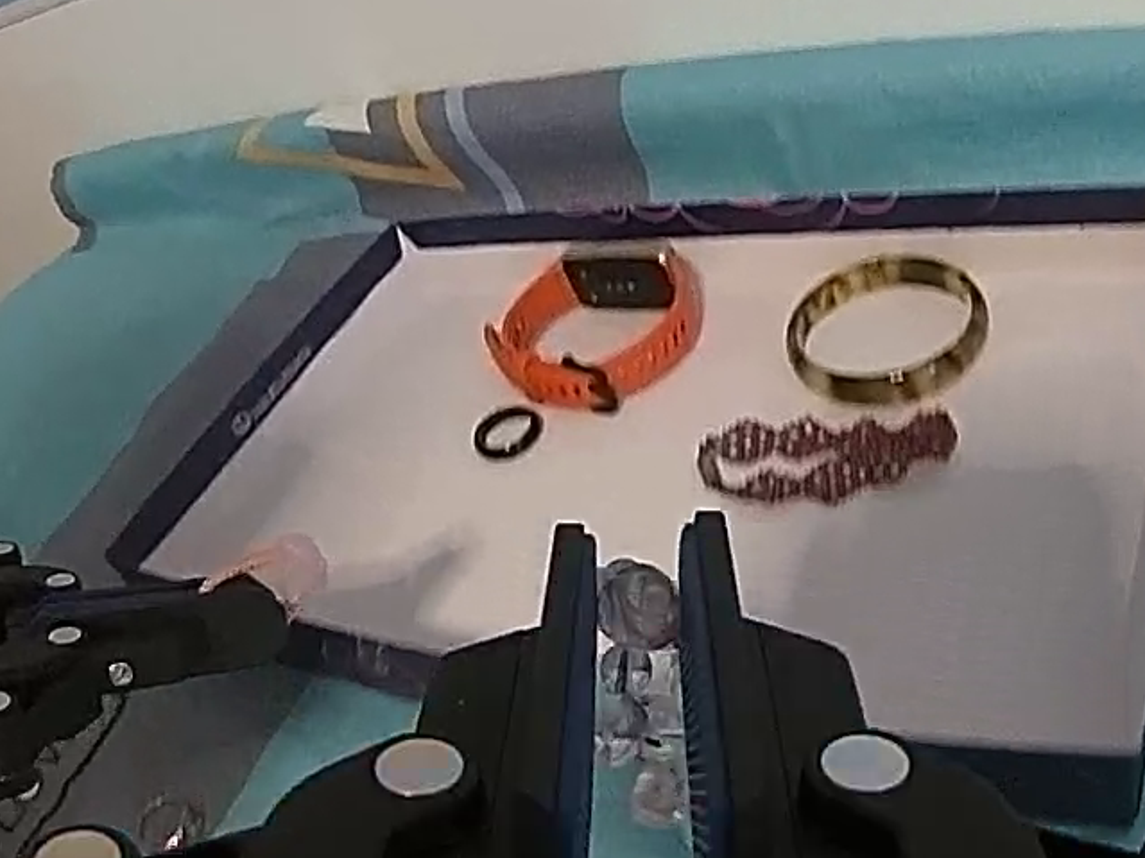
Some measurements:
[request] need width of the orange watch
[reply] 2.7in
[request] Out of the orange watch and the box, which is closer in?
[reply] The box
